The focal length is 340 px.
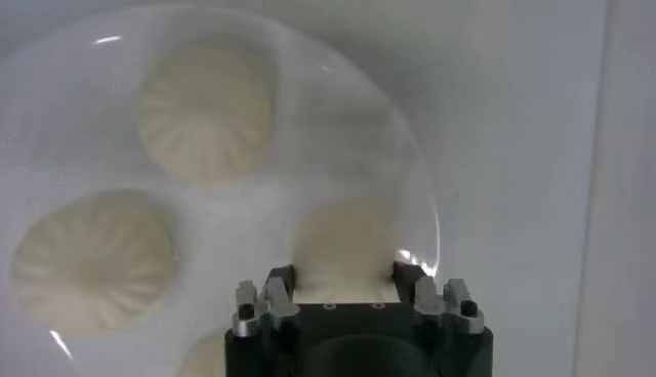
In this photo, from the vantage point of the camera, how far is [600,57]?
0.994 feet

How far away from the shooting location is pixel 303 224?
24.0 centimetres

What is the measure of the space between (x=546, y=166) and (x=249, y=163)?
256 millimetres

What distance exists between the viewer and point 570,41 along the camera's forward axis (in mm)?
293

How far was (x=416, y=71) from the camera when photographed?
0.851 ft

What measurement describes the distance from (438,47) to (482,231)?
0.154 metres

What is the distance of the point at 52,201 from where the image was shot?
0.195 metres

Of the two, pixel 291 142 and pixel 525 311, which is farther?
pixel 525 311

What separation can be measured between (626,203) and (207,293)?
35.8cm

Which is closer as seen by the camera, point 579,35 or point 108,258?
point 108,258

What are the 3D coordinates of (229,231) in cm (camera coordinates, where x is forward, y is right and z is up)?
(22.8, -6.9, -2.4)

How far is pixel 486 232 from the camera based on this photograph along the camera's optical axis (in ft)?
0.940

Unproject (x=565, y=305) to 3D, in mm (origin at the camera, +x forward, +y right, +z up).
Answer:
(317, 222, -105)

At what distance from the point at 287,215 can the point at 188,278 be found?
77 mm

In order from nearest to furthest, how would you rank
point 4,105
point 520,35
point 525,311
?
1. point 4,105
2. point 520,35
3. point 525,311

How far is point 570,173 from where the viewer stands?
304 millimetres

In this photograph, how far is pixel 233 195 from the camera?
0.743 feet

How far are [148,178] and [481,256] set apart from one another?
0.262 metres

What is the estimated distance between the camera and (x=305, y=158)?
23.6 centimetres

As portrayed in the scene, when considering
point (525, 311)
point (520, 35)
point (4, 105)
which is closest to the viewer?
point (4, 105)

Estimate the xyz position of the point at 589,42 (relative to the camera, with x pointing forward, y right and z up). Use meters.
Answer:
(0.299, 0.232, 0.136)

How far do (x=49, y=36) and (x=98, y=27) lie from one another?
0.94 inches

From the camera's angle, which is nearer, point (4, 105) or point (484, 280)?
point (4, 105)
